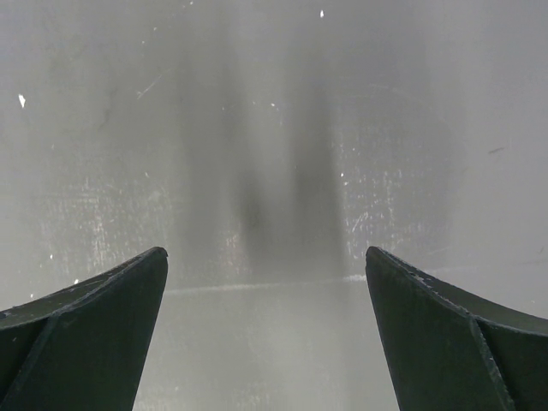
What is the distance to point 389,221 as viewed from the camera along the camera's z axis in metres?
0.19

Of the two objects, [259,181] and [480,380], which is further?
[259,181]

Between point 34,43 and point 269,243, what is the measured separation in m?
0.17

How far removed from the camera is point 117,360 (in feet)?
0.33

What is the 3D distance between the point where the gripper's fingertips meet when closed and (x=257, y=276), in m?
0.05

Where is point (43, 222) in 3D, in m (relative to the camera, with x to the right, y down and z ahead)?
(-0.136, 0.008, 0.195)

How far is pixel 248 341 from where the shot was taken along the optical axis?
0.20 m

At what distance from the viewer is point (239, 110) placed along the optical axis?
0.596 ft

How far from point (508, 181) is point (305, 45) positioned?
0.439 ft

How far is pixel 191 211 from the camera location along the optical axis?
0.630ft

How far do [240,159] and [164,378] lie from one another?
0.15m

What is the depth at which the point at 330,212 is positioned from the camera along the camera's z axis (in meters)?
0.19

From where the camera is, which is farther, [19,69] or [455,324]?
[19,69]

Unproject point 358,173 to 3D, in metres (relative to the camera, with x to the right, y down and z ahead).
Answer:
(0.047, -0.019, 0.186)

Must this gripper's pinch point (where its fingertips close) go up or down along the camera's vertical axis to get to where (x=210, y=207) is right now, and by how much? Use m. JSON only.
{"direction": "up", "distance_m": 0.021}

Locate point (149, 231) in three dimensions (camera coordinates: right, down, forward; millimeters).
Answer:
(-72, 14, 195)

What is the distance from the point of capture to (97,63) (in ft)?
0.59

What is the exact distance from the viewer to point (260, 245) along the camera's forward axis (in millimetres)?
194

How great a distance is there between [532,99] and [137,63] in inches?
8.34

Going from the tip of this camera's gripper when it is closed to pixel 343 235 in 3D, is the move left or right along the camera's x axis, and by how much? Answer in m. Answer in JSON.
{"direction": "right", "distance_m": 0.044}

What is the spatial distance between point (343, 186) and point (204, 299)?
106 millimetres

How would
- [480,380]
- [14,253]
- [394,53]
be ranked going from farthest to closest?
[14,253]
[394,53]
[480,380]

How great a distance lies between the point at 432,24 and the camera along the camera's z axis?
0.17 meters

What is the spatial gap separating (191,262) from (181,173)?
52 millimetres

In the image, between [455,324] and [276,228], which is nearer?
[455,324]

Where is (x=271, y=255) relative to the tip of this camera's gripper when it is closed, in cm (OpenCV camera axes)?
(0.3, 0.7, 4.6)

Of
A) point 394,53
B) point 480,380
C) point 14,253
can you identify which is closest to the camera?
point 480,380
